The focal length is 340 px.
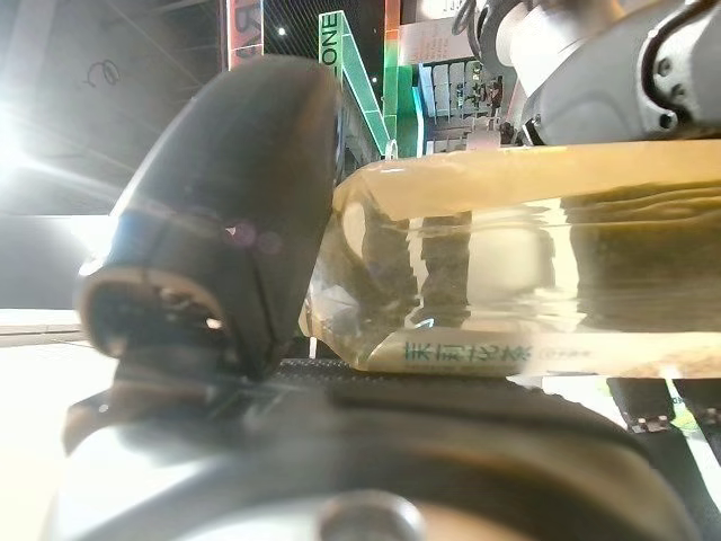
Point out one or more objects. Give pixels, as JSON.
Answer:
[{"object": "bottle", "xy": [531, 265]}]

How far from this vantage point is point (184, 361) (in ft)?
0.184

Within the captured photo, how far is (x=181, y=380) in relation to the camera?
5.5 centimetres

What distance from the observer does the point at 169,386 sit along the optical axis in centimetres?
5.5

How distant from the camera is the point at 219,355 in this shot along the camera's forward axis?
0.188ft
